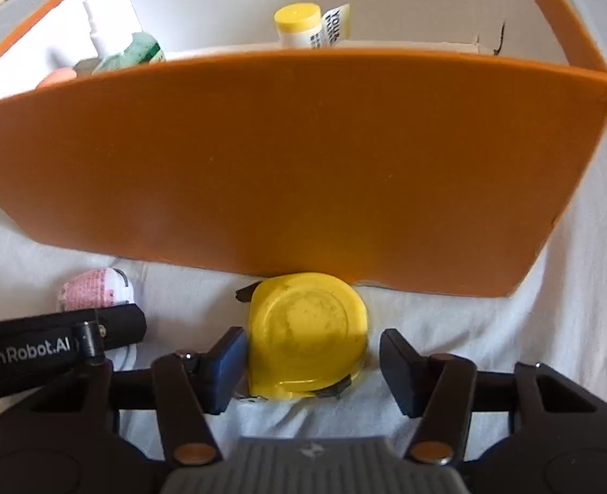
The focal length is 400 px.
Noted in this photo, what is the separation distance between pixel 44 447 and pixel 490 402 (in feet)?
0.296

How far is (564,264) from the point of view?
0.169 m

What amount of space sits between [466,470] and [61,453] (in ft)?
0.210

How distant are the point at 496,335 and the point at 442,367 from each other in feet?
0.302

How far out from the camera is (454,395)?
74 mm

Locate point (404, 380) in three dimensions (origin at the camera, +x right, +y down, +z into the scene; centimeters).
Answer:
(2.6, 3.5, 9.8)

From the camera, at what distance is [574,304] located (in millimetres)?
160

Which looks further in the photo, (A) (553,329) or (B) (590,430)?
(A) (553,329)

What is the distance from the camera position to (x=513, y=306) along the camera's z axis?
0.167 meters

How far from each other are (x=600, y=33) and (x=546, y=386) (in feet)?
1.079

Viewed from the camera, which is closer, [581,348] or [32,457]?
[32,457]

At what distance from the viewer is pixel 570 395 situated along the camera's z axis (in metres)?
0.066

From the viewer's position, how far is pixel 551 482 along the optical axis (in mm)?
44

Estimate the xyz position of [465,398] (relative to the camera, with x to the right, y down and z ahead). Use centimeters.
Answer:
(3.2, 3.0, 7.2)

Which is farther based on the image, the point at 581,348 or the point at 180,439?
the point at 581,348

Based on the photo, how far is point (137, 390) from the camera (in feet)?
0.271

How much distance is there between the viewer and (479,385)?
0.270 ft

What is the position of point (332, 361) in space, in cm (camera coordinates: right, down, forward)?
(0.9, 3.7, 12.7)

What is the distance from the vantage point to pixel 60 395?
6.8 cm

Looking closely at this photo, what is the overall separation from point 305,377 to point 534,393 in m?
0.075

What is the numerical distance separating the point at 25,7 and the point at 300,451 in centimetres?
89.8
